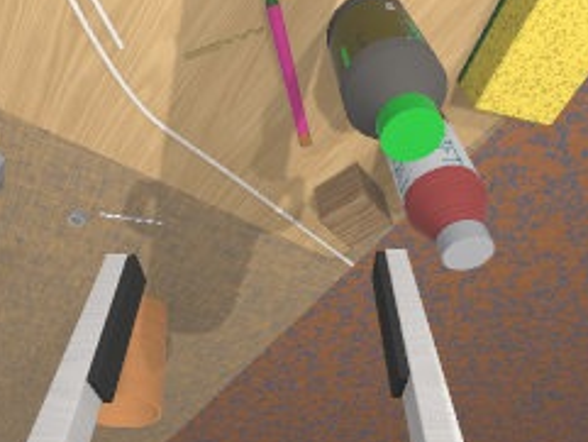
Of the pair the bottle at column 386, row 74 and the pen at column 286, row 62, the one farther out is the pen.
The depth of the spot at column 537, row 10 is 24.5 cm.
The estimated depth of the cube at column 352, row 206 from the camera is 34.0 cm.
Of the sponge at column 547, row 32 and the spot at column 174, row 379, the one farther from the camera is the spot at column 174, row 379.
